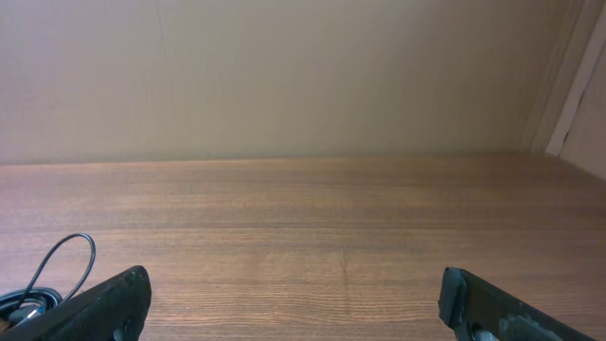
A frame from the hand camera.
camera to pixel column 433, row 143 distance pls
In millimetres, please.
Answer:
649 millimetres or so.
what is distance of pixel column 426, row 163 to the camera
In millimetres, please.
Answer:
It's about 603 millimetres away.
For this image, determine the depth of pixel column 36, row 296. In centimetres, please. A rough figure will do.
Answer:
Depth: 29 centimetres.
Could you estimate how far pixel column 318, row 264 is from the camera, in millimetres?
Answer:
359 millimetres from the camera.
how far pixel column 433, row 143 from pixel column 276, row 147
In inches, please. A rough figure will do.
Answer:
Around 13 inches, point to point.
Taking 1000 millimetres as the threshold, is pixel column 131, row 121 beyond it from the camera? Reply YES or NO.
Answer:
NO
